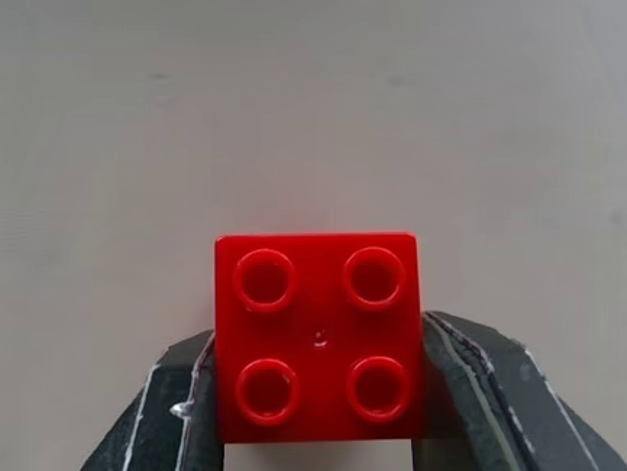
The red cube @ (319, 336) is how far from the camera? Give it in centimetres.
roughly 8.4 centimetres
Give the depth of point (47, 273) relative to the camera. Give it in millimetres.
roughly 107 millimetres
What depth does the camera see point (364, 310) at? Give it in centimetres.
roughly 8.5 centimetres
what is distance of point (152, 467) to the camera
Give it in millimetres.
roughly 60 millimetres
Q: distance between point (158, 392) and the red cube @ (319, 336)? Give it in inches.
roughly 1.0 inches
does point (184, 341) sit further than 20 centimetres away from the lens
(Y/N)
N
